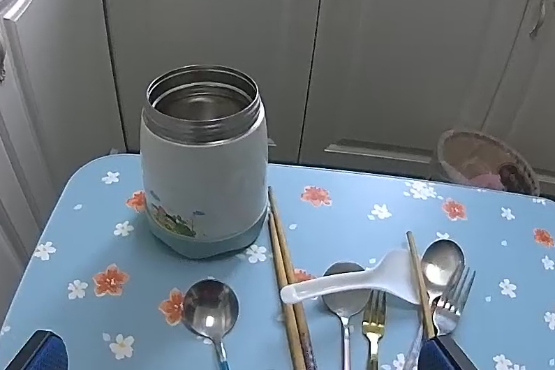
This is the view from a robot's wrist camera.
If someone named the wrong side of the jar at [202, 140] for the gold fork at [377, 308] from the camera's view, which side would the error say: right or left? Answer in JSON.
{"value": "left"}
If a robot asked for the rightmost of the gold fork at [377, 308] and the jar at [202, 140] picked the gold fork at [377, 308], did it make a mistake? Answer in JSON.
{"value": "no"}
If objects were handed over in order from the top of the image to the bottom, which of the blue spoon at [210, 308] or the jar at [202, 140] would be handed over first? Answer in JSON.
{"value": "the jar"}
